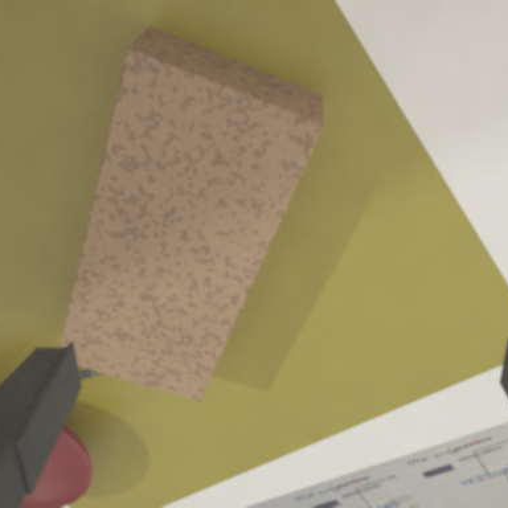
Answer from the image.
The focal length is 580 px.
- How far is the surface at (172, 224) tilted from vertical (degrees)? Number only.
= 90
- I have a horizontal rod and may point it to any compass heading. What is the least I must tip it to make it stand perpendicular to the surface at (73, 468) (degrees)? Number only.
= 50
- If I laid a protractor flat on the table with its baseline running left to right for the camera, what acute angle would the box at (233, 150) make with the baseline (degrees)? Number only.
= 71
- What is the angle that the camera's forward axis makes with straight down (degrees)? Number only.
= 34
